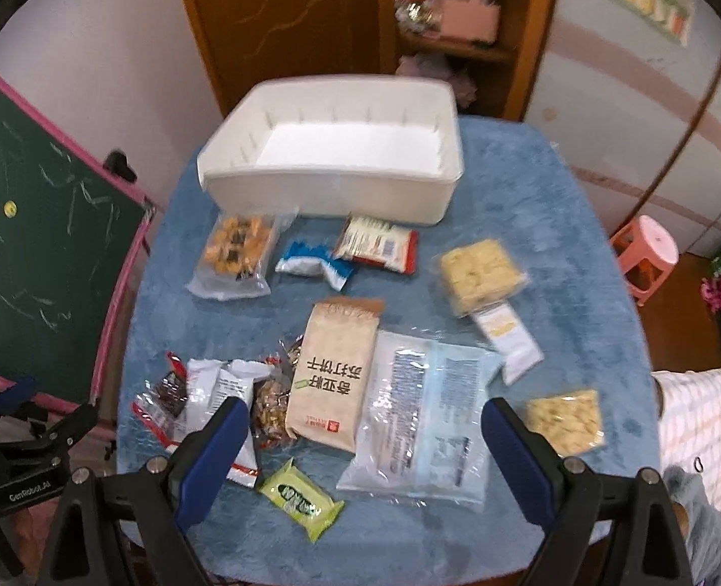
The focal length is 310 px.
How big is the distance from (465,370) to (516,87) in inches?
33.34

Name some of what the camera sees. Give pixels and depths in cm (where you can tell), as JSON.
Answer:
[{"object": "green packet", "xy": [301, 493], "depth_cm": 22.0}, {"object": "blue-covered table", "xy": [566, 208], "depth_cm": 37.0}, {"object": "tan biscuit pack", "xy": [334, 370], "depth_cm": 24.3}, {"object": "orange-snack bag", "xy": [236, 248], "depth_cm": 31.8}, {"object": "striped bed cover", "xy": [707, 420]}, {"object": "pink stool", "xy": [646, 253]}]

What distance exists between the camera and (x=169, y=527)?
0.045 meters

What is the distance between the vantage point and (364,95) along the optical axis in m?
0.426

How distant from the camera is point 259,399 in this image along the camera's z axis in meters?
0.252

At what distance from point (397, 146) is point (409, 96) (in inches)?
3.65

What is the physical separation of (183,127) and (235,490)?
1.423 m

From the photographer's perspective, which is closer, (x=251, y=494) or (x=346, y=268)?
(x=251, y=494)

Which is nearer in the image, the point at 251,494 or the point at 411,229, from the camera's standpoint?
the point at 251,494

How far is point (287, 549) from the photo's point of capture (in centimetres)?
20.4

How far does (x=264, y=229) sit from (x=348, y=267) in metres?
0.103

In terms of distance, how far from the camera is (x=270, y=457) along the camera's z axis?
0.249 m

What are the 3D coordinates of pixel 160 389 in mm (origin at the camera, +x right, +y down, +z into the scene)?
(-216, 100, 268)

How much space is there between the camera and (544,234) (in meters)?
0.349

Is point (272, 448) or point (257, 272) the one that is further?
point (257, 272)

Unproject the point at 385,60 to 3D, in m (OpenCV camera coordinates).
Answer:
(0.110, -1.088, 1.127)

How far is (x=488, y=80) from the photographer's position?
787 mm

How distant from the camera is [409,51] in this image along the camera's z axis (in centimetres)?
106.9
